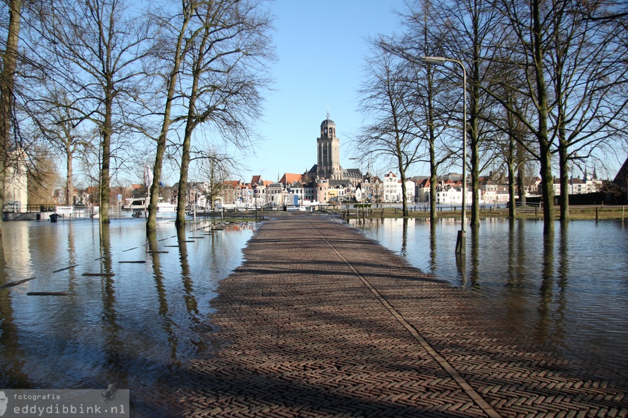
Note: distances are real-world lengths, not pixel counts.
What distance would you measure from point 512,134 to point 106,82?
1543 centimetres

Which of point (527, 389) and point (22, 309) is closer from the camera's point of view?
point (527, 389)

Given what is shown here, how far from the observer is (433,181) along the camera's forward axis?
32.7m

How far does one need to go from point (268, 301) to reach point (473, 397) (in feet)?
15.0

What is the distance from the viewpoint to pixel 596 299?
8.09 m

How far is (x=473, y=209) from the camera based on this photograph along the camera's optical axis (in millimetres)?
26730

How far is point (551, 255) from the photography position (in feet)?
46.8

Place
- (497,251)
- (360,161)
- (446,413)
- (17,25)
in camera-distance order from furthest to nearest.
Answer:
(360,161)
(497,251)
(17,25)
(446,413)

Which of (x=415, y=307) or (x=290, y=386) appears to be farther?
(x=415, y=307)

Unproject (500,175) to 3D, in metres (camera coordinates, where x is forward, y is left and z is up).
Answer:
(38.83, -15.08, 2.70)

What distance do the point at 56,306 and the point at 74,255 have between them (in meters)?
7.88

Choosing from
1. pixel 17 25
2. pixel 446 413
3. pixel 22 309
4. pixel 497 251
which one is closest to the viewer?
pixel 446 413

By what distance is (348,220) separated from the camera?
3804cm

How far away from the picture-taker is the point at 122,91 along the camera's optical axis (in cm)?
1598

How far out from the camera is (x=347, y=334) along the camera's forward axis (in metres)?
6.16

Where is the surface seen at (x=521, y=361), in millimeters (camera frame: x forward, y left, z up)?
(5068, -2186, -1610)

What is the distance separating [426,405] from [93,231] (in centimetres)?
2630

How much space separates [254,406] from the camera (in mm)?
4077

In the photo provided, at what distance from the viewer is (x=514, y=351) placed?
5416 millimetres

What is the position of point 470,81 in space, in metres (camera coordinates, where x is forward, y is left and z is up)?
(18.67, -6.08, 4.96)

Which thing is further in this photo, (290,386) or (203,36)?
(203,36)

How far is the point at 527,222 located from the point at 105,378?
32.4 metres

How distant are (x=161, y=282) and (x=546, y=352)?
293 inches
